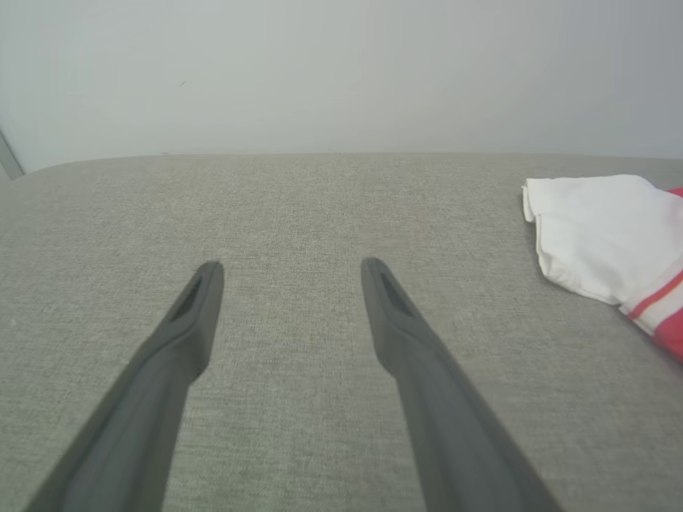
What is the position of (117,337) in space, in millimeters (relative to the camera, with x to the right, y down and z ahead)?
(-118, 43, 173)

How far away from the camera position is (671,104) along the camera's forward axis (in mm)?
513

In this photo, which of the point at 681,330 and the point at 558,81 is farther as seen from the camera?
the point at 558,81

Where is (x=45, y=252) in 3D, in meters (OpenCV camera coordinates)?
(-0.211, -0.002, 0.226)

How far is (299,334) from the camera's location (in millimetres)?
179

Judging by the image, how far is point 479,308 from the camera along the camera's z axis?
0.642 ft

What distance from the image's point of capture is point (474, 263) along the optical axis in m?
0.22

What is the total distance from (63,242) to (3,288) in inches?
1.93

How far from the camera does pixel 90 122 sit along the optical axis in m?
0.51

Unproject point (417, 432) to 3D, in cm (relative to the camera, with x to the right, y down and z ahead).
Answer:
(1.4, 3.3, 6.8)

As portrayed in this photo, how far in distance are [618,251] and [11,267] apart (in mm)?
389

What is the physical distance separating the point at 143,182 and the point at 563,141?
0.59 meters

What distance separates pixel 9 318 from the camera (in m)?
0.18

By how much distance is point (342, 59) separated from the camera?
46.7cm

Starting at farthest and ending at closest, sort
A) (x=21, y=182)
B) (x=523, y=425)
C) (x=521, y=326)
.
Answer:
(x=21, y=182)
(x=521, y=326)
(x=523, y=425)

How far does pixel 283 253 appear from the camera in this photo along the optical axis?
227mm

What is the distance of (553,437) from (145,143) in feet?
2.02

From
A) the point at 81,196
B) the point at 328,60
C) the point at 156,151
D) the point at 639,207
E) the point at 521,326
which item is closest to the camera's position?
the point at 521,326

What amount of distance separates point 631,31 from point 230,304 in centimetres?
60.4

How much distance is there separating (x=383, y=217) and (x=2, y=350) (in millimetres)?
245

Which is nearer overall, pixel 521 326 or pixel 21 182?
pixel 521 326

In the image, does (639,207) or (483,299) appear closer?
(483,299)

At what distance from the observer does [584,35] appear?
45.7 cm
